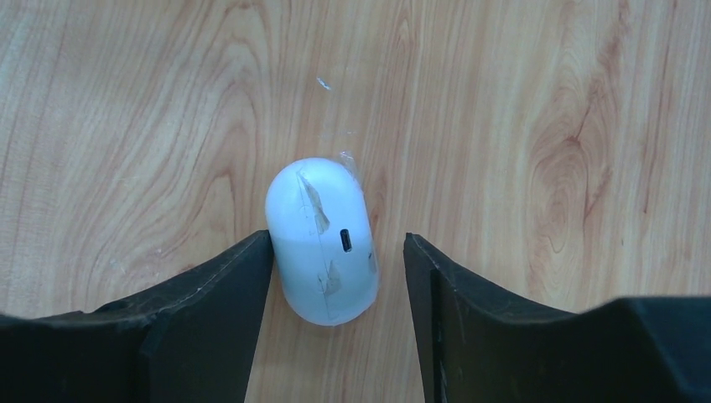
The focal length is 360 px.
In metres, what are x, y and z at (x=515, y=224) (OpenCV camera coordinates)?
(0.085, 0.013, 0.186)

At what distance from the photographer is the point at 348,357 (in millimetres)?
163

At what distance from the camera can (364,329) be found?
0.542ft

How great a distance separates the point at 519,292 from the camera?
187 millimetres

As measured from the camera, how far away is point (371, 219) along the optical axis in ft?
0.544

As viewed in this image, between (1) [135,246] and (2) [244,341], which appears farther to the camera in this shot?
(1) [135,246]

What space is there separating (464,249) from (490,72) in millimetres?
90

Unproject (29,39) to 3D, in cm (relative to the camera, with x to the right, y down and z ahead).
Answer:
(-11.8, -5.8, 13.0)

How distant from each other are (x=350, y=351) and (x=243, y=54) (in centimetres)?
13.8

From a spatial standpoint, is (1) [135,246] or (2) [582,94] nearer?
(1) [135,246]

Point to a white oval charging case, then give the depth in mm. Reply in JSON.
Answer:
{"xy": [323, 238], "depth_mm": 131}

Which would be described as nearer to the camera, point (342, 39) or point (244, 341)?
point (244, 341)

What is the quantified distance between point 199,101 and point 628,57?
0.234 metres

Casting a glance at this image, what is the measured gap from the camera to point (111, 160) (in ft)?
0.452

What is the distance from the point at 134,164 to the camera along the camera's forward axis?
0.140 meters

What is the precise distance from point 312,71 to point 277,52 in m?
0.017

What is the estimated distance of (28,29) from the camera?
0.130 m

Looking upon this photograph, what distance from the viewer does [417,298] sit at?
0.379ft
